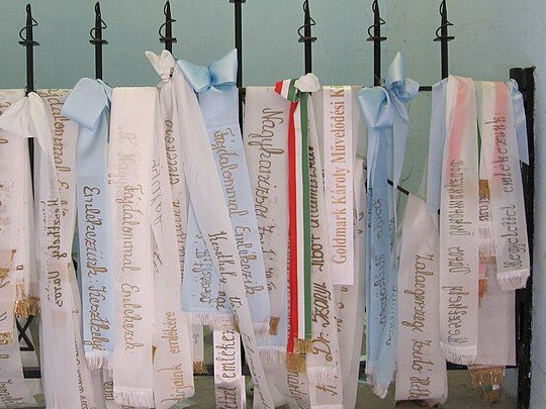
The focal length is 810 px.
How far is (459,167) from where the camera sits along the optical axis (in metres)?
2.27

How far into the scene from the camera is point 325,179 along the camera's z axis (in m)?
2.28

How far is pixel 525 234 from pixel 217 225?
86 centimetres

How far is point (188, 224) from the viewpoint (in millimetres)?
2243

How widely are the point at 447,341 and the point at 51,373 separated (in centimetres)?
112

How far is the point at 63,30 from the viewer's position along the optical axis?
363cm

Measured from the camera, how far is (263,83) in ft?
12.5

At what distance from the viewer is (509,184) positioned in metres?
2.28

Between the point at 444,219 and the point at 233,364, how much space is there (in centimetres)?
73

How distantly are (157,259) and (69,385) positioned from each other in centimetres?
43

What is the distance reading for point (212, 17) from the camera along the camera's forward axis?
3726 mm

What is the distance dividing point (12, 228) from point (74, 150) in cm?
28

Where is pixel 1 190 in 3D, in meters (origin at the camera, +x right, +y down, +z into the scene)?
(-0.76, -0.04, 2.22)

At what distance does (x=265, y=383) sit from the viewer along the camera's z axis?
7.49ft

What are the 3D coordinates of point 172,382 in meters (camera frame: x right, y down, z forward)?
(-0.29, 0.51, 2.31)

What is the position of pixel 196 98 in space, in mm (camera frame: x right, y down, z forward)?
(-212, -295, 2227)

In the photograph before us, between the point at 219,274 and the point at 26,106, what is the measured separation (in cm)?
71

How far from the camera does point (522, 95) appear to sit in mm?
2287
